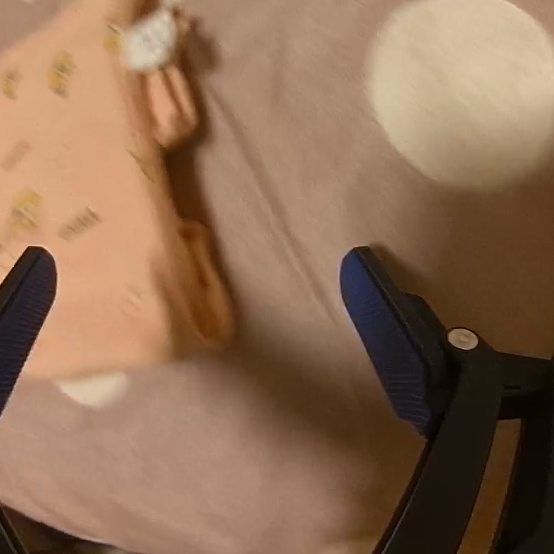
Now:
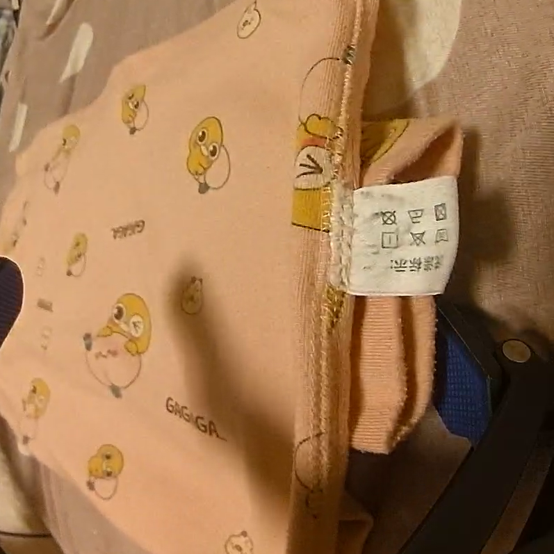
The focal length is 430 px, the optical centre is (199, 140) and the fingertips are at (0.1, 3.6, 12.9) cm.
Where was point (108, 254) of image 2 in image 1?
[2, 184]
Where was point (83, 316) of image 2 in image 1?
out of view
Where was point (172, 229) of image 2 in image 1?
[49, 132]
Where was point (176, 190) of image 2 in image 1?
[48, 109]
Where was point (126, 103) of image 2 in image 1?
[2, 85]
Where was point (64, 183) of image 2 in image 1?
out of view
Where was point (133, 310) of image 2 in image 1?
[25, 201]
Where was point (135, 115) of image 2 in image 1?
[12, 84]
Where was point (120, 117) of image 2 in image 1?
out of view
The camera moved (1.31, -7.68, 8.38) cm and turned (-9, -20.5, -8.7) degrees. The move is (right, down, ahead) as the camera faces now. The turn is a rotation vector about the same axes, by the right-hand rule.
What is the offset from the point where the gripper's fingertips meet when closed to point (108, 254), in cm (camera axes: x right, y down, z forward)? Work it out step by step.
In image 1: (2, 184)
Lens distortion: noticeable, but triangulation still works here
Without the rotation = (2, 184) rotated by (9, 20.5, 8.7) degrees = (169, 98)
Disparity in y = 98 - 254 = -156 px
Pixels from centre = 98 - 140 = -42 px
Depth = (focal length * move down - pixels from centre * move ahead) / disparity = (430 * (-7.68) - (-42) * 8.38) / (-156) = (-3302.4 - (-351.96)) / (-156) = -2950.44 / (-156) = 18.9 cm
Right of the camera: about -4.2 cm
Down from the camera: about 5.2 cm
Offset = (right, down, depth) - fingertips = (-4.2, 5.2, 18.9) - (0.1, 3.6, 12.9) = (-4.3, 1.6, 6.0) cm
If I closed now, would that point be between the fingertips? no
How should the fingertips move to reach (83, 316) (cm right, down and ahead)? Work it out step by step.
In image 1: out of view, so can't triangulate
Depth by eye: about 19.0 cm
Right of the camera: about -5.6 cm
Down from the camera: about 8.5 cm
Offset = (right, down, depth) - fingertips = (-5.6, 8.5, 19.0) - (0.1, 3.6, 12.9) = (-5.7, 4.9, 6.1) cm
If I closed now, would that point be between the fingertips? no
